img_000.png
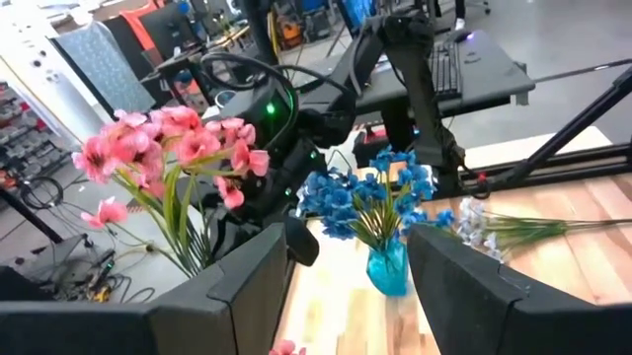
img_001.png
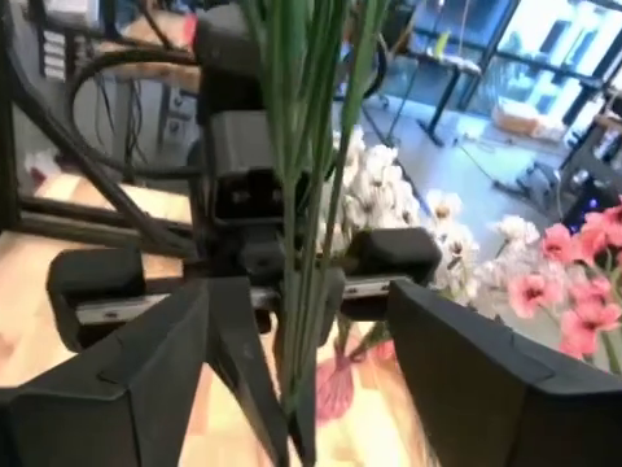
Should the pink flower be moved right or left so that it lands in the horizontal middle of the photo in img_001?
left

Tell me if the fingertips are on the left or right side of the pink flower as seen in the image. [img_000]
right

